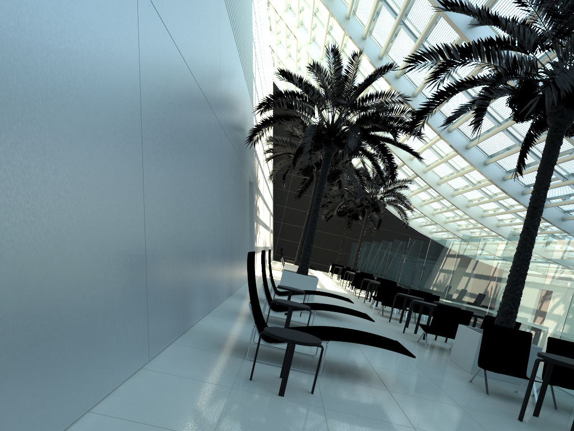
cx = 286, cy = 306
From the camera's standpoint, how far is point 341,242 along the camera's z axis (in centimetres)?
3496

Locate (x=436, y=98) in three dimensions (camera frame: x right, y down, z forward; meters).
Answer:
(2.61, -3.63, 8.54)

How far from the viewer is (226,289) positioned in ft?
32.4

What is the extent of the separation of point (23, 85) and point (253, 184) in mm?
15275

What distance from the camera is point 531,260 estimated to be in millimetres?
10064

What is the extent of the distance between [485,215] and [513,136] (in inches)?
360

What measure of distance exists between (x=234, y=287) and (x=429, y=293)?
6.68 metres

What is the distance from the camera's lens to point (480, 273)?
12.5 meters

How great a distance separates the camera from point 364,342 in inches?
212

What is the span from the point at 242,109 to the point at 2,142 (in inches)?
467

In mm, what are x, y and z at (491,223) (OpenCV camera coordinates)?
(10616, -4321, 25324)

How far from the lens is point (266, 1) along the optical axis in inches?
1033

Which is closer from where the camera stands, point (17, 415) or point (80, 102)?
point (17, 415)

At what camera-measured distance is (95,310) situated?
3.23m

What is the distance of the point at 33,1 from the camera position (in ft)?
8.00

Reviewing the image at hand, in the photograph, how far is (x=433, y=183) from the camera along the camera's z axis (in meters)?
25.1

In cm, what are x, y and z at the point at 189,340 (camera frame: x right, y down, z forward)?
(-113, 40, 563)

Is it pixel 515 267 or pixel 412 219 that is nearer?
pixel 515 267

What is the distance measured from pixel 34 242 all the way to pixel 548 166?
308 inches

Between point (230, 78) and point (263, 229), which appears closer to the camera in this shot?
point (230, 78)

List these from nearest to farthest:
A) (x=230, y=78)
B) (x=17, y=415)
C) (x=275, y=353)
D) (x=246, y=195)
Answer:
(x=17, y=415) < (x=275, y=353) < (x=230, y=78) < (x=246, y=195)

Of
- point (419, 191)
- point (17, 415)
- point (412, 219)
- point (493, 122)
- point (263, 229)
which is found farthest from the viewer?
point (412, 219)

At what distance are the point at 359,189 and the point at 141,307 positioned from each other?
15482 millimetres
